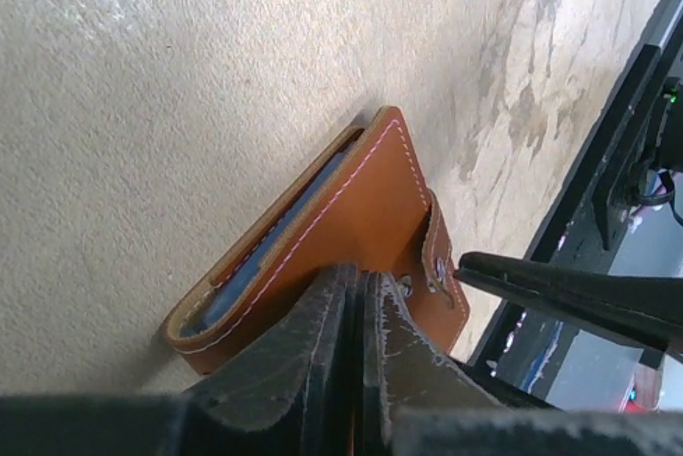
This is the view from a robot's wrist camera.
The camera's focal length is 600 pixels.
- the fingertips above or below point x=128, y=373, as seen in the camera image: above
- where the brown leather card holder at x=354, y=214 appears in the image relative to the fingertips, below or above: above
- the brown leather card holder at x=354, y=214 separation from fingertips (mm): 16
